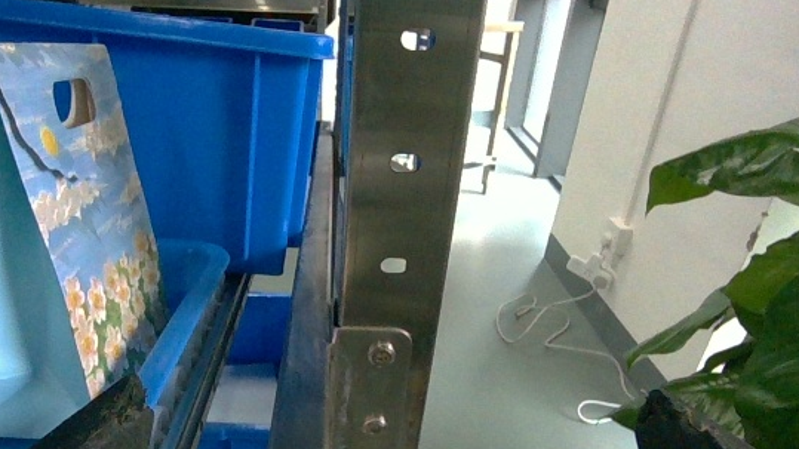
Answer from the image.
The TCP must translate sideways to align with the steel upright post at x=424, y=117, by 0.022 meters right.
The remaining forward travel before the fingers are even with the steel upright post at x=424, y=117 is 0.156 meters.
